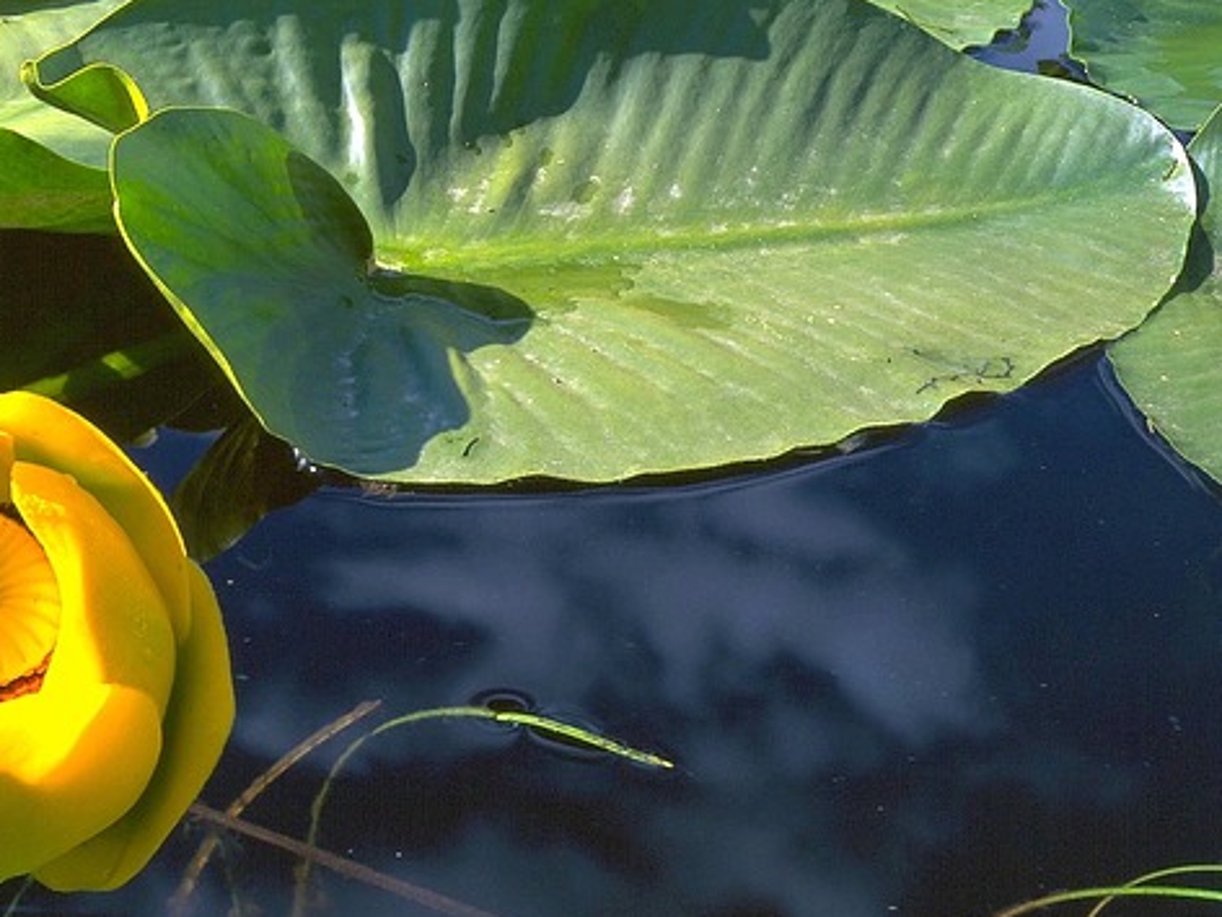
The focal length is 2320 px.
What is the depth value of the green lily pad at column 604, row 195?
A: 0.279 m
B: 0.702 m
C: 0.443 m
C
